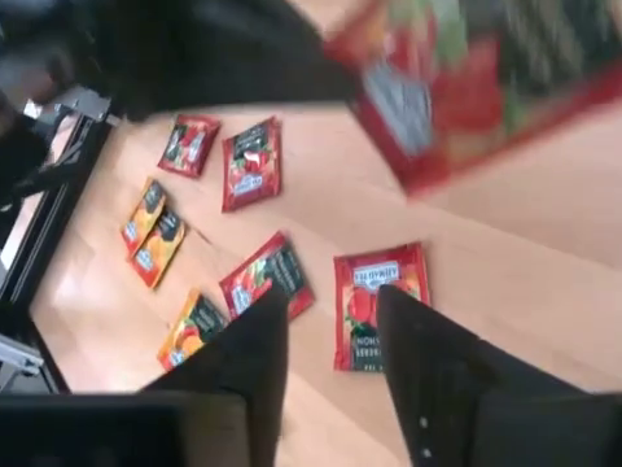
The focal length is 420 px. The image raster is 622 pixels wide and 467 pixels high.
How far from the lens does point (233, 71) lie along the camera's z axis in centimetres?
13.9

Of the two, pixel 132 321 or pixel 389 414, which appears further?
pixel 132 321

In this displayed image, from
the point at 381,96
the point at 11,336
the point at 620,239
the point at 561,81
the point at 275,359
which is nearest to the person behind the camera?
the point at 275,359

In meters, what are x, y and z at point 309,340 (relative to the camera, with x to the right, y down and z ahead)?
(-0.001, 0.074, 0.293)

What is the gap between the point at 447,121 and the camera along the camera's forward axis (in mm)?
133

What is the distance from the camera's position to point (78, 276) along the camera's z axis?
52.4 centimetres

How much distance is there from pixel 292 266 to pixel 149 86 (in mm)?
196

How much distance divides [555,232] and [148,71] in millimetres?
206

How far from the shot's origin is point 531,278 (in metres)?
0.22

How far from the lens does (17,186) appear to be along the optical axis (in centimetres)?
13.7

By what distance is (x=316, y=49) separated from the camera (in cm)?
14.2

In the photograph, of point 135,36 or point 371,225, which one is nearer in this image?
point 135,36

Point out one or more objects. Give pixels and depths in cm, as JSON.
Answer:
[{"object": "held sachet", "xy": [485, 78], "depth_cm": 12.2}]

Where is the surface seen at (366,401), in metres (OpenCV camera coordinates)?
(0.033, 0.102, 0.257)

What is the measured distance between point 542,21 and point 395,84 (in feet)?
0.14

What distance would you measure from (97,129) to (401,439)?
0.54 meters

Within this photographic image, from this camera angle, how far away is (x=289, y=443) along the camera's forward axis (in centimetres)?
28.0

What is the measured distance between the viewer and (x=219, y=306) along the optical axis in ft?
1.17
